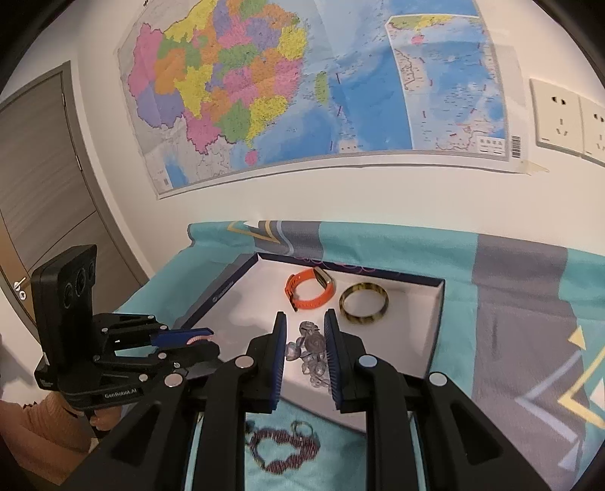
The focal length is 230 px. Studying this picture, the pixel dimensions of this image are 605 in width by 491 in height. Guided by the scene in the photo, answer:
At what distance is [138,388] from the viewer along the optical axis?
107 millimetres

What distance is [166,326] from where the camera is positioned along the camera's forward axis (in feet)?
0.605

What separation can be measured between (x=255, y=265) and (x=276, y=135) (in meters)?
0.225

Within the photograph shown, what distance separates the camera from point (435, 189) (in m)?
0.268

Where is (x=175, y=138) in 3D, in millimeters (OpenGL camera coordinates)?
(-326, 312, -461)

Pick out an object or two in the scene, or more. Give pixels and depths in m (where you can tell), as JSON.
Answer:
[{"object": "clear bead bracelet", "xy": [311, 353]}, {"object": "map", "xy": [302, 94], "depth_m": 0.274}, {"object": "door", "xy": [44, 182]}, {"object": "dark red beaded bracelet", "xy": [283, 450]}]

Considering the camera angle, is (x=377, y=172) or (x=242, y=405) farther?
(x=377, y=172)

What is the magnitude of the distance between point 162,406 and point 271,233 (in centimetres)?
41.7

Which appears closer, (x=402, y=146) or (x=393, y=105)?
(x=393, y=105)

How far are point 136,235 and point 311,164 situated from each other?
1.264 m

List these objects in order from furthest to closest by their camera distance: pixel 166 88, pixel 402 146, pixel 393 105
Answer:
1. pixel 166 88
2. pixel 402 146
3. pixel 393 105

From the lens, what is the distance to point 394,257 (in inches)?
13.30

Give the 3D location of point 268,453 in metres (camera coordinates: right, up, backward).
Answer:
(-0.033, -0.179, -0.159)

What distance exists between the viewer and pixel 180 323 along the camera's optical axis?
339mm

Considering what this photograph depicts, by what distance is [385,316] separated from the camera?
257 mm

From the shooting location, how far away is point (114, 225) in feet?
3.529

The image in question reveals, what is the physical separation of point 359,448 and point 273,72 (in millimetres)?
476

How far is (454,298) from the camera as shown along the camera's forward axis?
0.783 feet
